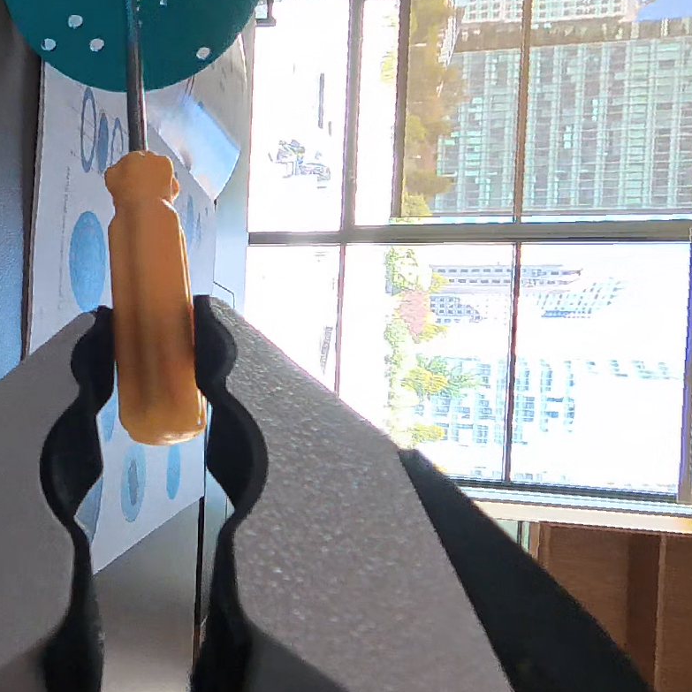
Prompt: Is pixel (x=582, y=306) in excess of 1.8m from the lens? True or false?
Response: True.

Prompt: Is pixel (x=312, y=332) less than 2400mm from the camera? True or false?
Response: False.

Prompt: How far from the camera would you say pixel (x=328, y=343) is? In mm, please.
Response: 3703mm.

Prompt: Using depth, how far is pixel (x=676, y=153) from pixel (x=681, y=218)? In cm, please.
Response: 30.1cm.

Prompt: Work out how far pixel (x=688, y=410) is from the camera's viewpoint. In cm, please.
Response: 348.9cm.

